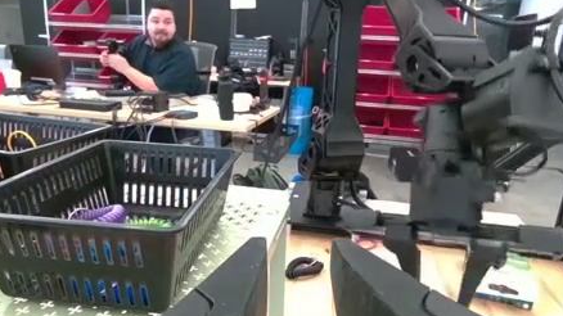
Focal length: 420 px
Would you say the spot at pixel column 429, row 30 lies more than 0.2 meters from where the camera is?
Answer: yes
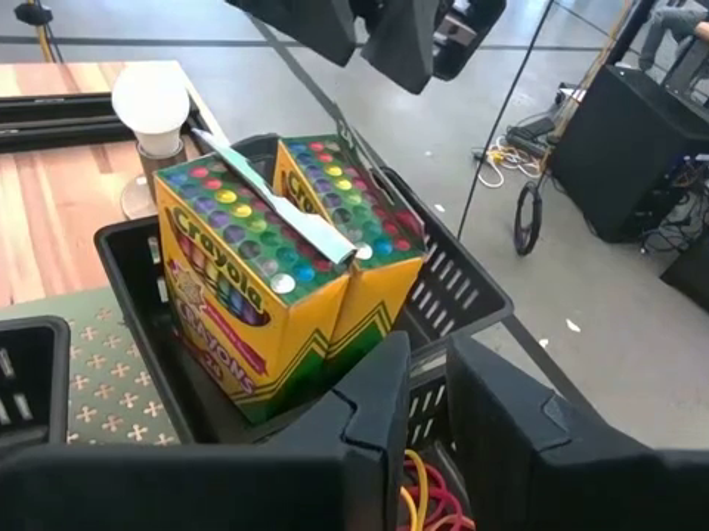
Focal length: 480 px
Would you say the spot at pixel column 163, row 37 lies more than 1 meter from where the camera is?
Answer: yes
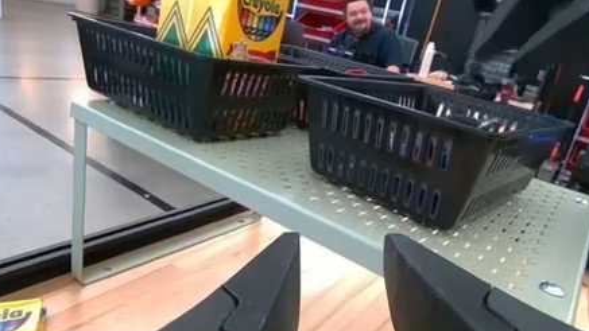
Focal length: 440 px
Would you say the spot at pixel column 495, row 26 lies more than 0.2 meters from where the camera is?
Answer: yes
